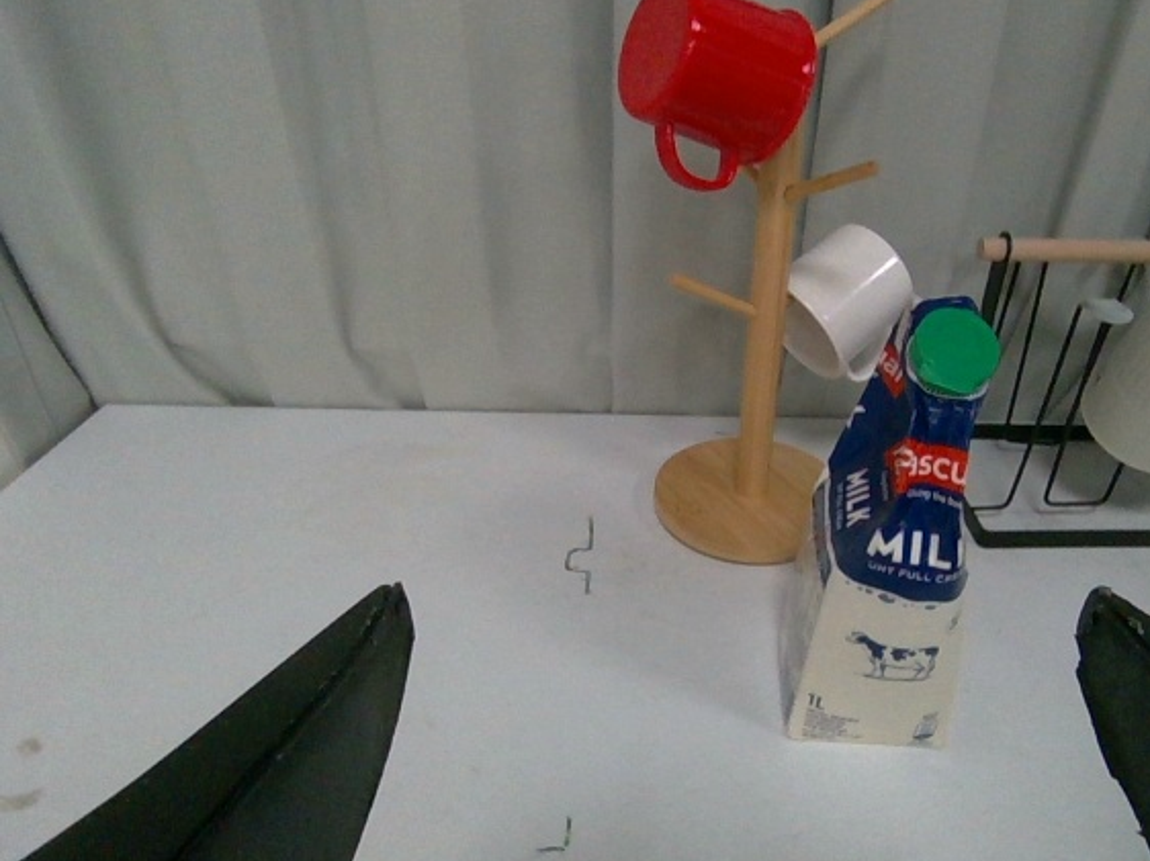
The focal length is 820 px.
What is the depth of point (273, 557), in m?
0.493
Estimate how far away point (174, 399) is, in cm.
63.1
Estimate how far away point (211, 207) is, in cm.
51.6
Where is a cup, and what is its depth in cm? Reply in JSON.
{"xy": [852, 291], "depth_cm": 46.5}
